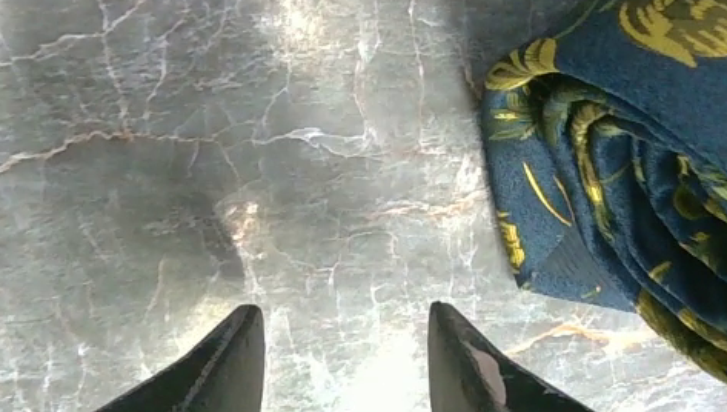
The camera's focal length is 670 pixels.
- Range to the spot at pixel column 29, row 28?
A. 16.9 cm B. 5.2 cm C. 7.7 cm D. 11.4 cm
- D
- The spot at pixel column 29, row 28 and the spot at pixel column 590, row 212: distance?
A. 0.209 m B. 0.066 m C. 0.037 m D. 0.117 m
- D
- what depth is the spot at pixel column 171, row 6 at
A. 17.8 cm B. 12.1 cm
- B
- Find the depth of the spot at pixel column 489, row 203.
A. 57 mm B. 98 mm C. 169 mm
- C
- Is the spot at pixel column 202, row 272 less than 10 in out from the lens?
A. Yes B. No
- A
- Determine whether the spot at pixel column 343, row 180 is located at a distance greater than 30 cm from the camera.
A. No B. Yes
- A
